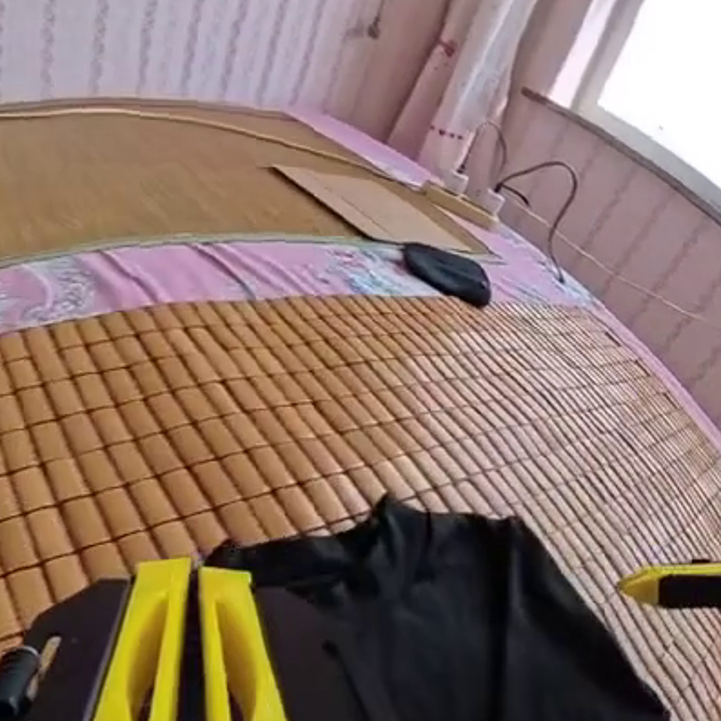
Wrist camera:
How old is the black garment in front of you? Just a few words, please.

Can't tell from a photo.

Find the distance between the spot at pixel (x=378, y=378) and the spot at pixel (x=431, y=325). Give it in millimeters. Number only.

191

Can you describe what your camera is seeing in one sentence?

A black garment lies on a brown tiled mat in a room with patterned pink walls, with yellow-tipped gripper jaws in the foreground and a window at the upper right.

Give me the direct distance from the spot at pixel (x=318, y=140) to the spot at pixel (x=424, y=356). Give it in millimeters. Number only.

997

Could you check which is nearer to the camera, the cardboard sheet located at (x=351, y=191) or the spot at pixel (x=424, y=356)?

spot at pixel (x=424, y=356)

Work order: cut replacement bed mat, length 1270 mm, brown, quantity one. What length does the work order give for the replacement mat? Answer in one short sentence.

The work order gives a length of 1270 mm.

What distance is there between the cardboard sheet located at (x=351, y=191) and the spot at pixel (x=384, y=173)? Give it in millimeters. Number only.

279

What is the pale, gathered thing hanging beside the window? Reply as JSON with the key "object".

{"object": "curtain"}

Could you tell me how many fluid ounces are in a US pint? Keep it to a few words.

16 US fluid ounces.

